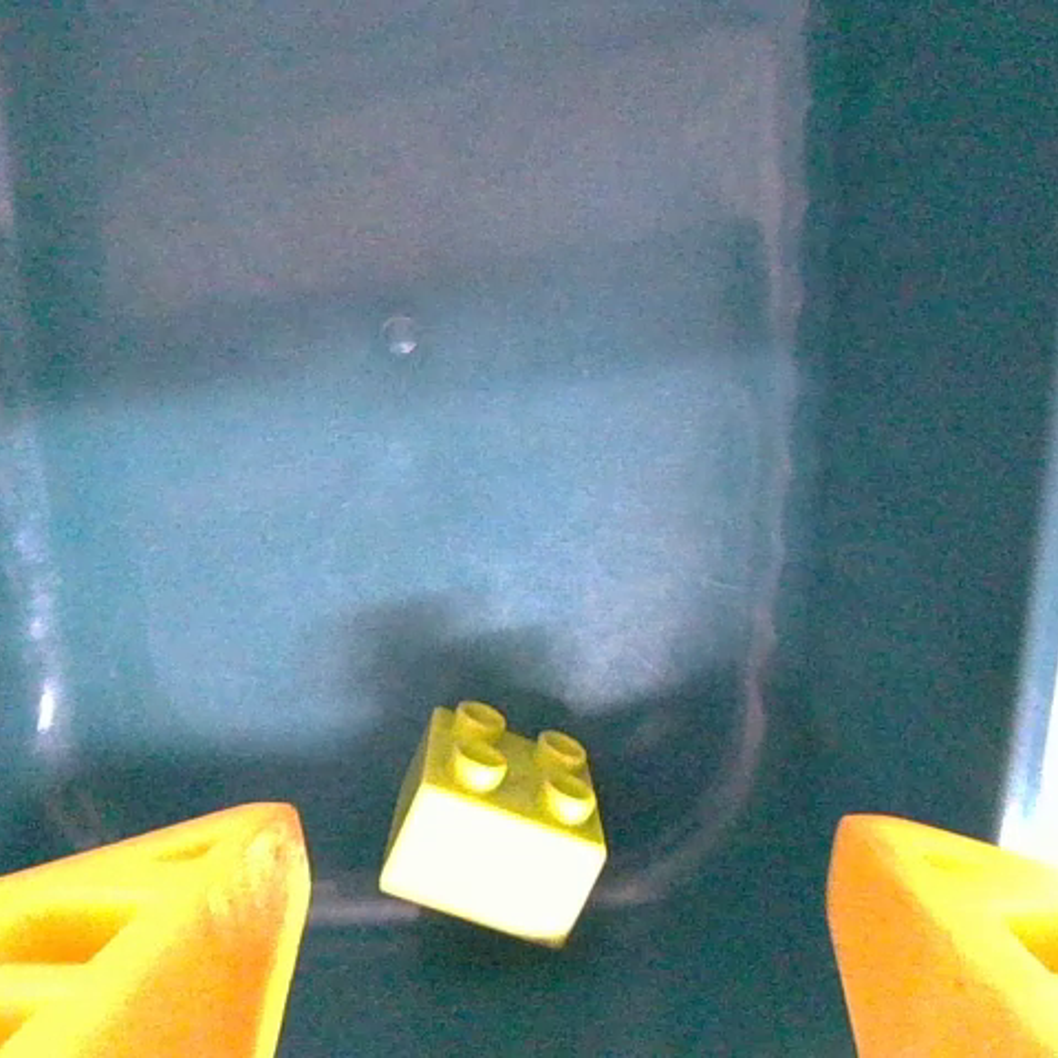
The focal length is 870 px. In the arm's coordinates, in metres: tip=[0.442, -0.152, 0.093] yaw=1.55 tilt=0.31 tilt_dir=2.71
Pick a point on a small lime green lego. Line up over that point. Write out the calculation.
Small lime green lego: pixel (494, 823)
Spot straight below the gripper: (521, 653)
Error right in the picture: about -0.006 m
Error up in the picture: about -0.018 m
Picture right, in the arm's axes = (cos(yaw), sin(yaw)) = (cos(1.55), sin(1.55)) = (0.021, 1.000)
Picture up, in the arm's axes = (-sin(yaw), cos(yaw)) = (-1.000, 0.021)
Move = error right * picture right + error up * picture up = -0.006 * (0.021, 1.000) + (-0.018) * (-1.000, 0.021) = (0.018, -0.006) m
Goal = tip + move = (0.442, -0.152) + (0.018, -0.006) = (0.460, -0.158) m
Distance to move = sqrt(0.018^2 + (-0.006)^2) = 0.019 m
Already lined up (within 0.02 m)? 0.019 < 0.02, so yes
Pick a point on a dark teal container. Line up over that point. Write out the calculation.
Dark teal container: pixel (931, 441)
Spot straight below the gripper: (521, 653)
Error right in the picture: about 0.053 m
Error up in the picture: about 0.042 m
Picture right, in the arm's axes = (cos(yaw), sin(yaw)) = (cos(1.55), sin(1.55)) = (0.021, 1.000)
Picture up, in the arm's axes = (-sin(yaw), cos(yaw)) = (-1.000, 0.021)
Move = error right * picture right + error up * picture up = 0.053 * (0.021, 1.000) + 0.042 * (-1.000, 0.021) = (-0.041, 0.054) m
Goal = tip + move = (0.442, -0.152) + (-0.041, 0.054) = (0.401, -0.098) m
Distance to move = sqrt((-0.041)^2 + 0.054^2) = 0.068 m
Already lined up (within 0.02 m)? 0.068 >= 0.02, so no
